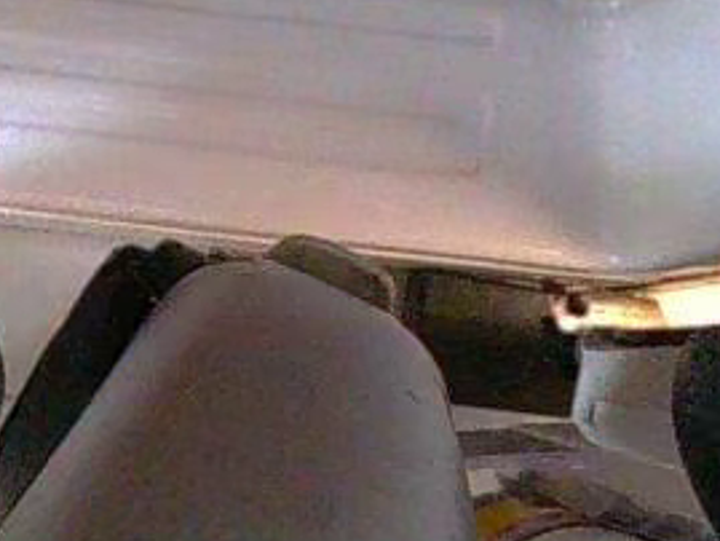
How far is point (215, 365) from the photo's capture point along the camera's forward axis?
5.94 inches

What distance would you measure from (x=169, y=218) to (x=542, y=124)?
15.1cm

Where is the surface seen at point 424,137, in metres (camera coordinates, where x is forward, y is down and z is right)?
(0.433, -0.052, 0.024)

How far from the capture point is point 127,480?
0.13 metres

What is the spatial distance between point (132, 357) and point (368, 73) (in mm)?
281

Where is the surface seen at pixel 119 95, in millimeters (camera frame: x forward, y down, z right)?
(417, -69, -95)

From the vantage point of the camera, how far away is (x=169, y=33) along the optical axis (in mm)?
411

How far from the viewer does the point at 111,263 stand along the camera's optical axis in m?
0.21

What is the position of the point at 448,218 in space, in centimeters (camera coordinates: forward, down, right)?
(43.4, -2.1, 3.4)

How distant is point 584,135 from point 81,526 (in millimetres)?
345

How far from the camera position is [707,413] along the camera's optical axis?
0.335 ft

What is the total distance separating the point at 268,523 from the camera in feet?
0.39

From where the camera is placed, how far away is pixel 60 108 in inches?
16.39

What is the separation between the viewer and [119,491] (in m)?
0.12

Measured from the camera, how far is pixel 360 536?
0.391 ft

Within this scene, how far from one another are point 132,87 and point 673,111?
0.667ft
